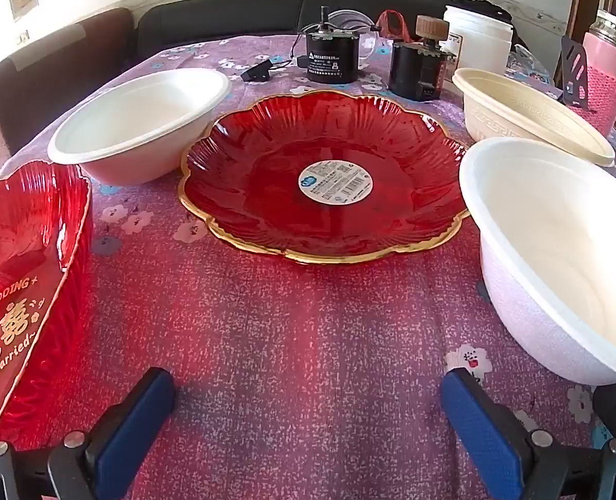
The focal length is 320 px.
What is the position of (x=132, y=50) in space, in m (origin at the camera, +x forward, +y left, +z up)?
(1.157, 0.855, 1.013)

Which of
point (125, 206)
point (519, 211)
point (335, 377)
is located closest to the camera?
point (335, 377)

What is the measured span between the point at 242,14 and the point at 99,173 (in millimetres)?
1358

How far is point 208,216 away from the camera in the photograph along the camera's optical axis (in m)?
0.133

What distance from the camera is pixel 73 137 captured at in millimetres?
181

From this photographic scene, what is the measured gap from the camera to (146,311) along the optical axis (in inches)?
4.96

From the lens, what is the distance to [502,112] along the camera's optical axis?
5.84 inches

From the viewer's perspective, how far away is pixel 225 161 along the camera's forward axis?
0.178 meters

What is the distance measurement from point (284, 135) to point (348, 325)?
0.135 metres

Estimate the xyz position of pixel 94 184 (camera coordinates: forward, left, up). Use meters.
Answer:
(0.194, 0.158, 0.052)

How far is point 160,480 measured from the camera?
7.9cm

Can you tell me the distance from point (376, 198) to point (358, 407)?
0.359ft

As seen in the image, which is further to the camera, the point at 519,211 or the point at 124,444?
the point at 519,211

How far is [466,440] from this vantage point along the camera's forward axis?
0.077 metres

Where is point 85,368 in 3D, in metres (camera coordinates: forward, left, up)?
(0.106, 0.097, -0.049)

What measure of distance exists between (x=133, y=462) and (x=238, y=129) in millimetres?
183

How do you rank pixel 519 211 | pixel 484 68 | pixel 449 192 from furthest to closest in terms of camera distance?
pixel 484 68 → pixel 449 192 → pixel 519 211

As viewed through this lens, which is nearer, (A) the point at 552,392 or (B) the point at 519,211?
(A) the point at 552,392

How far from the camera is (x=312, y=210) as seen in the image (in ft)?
0.539

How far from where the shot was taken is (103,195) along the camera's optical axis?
0.606 ft

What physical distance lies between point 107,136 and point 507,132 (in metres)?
0.289

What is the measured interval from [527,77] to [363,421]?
2.066 feet

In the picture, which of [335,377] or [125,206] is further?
[125,206]
